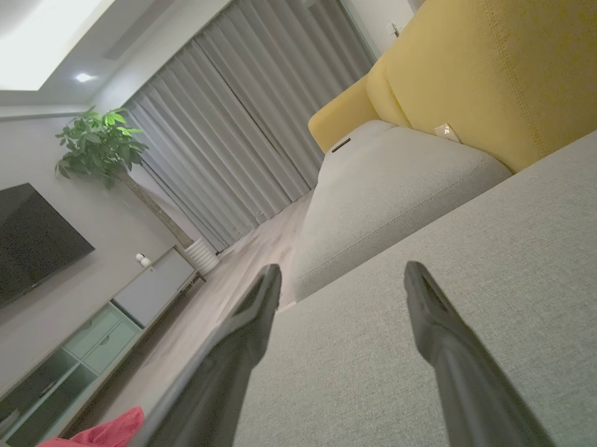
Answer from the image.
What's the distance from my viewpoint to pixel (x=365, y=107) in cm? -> 269 cm
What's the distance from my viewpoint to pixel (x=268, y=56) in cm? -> 352 cm
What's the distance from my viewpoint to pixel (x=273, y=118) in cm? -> 372 cm
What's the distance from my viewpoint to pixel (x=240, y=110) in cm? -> 373 cm
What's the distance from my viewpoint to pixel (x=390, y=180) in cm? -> 77 cm
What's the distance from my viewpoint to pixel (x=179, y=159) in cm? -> 401 cm
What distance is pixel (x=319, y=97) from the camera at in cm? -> 358 cm
